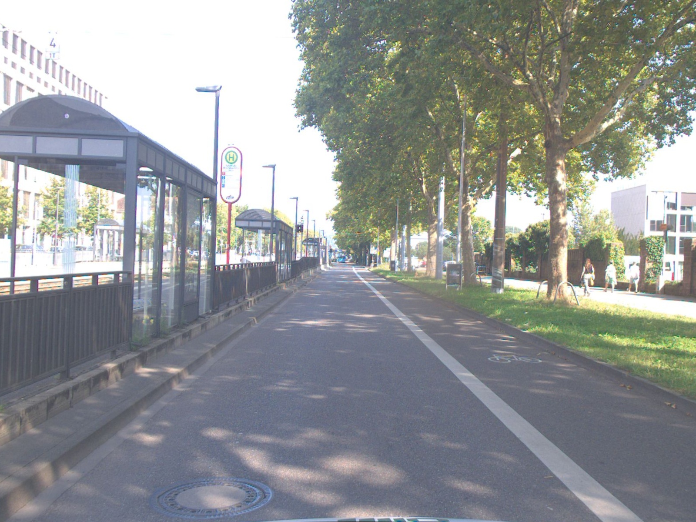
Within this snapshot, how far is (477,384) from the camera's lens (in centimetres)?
848

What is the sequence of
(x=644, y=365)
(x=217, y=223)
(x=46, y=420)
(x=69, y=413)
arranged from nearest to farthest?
1. (x=46, y=420)
2. (x=69, y=413)
3. (x=644, y=365)
4. (x=217, y=223)

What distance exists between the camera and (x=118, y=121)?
8684 mm

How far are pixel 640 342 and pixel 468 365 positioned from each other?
13.0ft

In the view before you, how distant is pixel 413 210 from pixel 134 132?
207ft

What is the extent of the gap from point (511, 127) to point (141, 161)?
2517 cm

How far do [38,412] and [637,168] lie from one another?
3555 cm

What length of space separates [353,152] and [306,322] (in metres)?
21.1

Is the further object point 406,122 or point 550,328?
point 406,122

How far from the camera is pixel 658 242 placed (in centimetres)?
3560

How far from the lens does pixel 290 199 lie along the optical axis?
1705 inches

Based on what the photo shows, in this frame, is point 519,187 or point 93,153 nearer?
point 93,153

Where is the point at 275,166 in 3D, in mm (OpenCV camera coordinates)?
(-2912, -3597, 28158)

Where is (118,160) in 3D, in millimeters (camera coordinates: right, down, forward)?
(-2796, -1173, 8606)

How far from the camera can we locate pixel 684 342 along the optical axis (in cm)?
1180

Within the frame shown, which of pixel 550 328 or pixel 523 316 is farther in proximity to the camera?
pixel 523 316

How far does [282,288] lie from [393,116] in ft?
46.4

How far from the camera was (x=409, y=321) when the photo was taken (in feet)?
55.4

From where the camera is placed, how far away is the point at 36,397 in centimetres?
583

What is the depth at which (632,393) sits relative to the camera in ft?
26.4

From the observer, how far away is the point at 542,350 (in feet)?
38.5

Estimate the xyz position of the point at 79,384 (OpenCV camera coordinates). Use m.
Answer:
(-2.46, 1.08, 6.49)

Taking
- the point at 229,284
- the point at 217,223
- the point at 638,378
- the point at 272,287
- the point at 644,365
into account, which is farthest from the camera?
the point at 272,287
